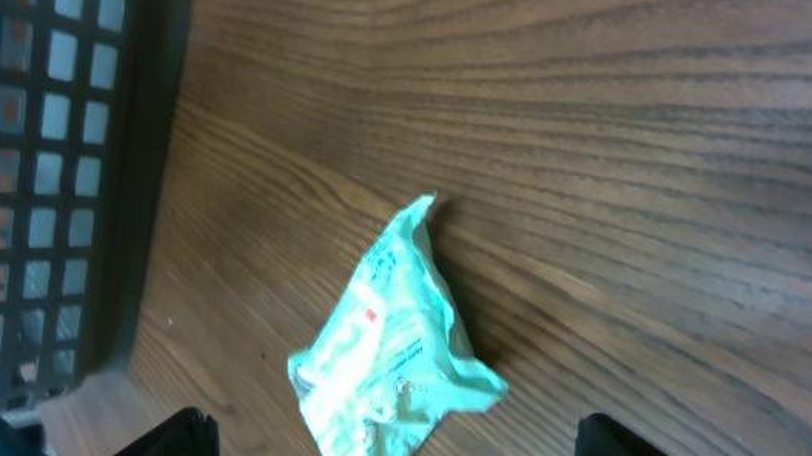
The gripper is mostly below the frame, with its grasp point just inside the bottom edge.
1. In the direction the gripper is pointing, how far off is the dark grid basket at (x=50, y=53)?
About 9.3 inches, forward only.
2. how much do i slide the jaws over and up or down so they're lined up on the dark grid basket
Correction is 8.2 inches to the left and 2.3 inches up.
